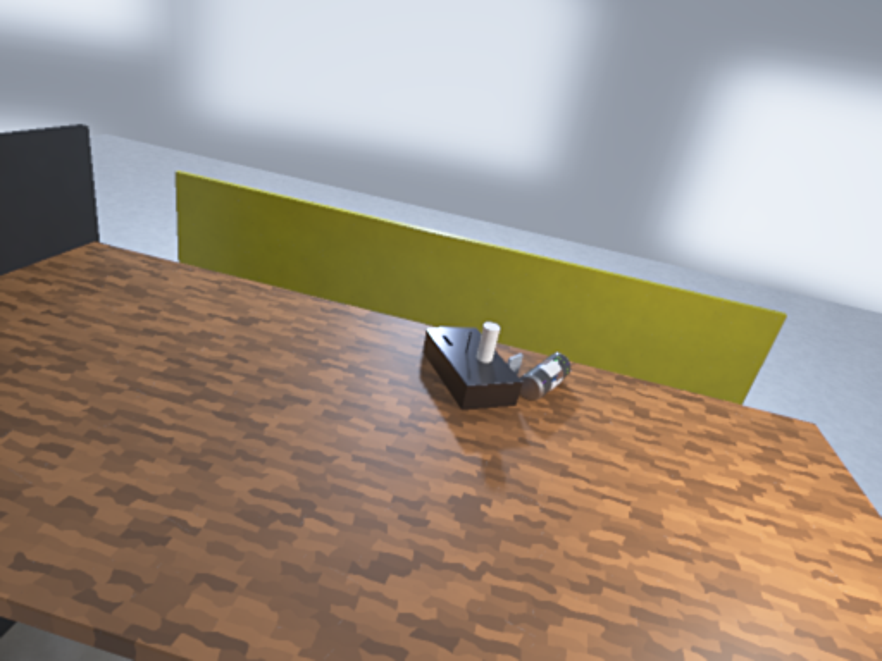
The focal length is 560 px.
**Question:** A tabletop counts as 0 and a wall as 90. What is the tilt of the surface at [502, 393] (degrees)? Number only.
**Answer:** 90

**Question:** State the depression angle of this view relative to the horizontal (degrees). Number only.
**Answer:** 26

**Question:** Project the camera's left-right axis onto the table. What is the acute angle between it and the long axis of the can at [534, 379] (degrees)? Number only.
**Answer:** 54

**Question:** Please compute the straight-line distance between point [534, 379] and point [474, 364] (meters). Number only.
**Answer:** 0.11

